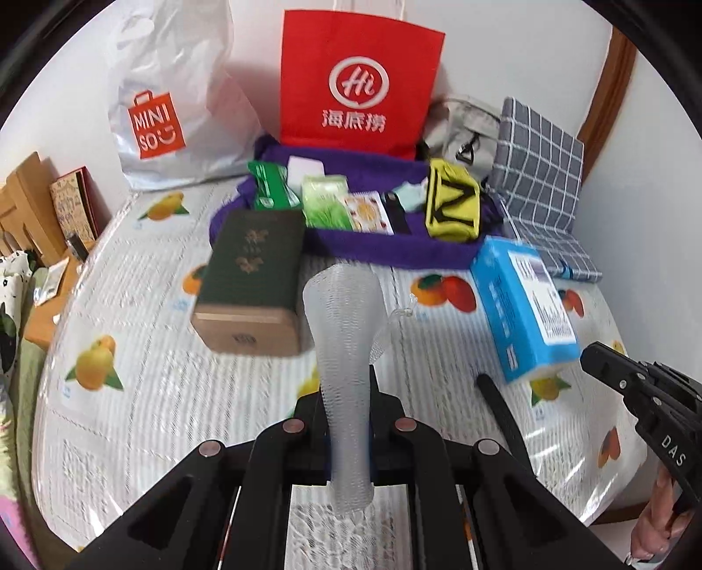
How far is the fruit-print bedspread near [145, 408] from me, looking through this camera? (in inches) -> ~6.8 inches.
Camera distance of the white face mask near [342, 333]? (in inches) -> ~3.4 inches.
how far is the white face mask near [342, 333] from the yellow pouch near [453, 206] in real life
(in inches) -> ~11.6 inches.
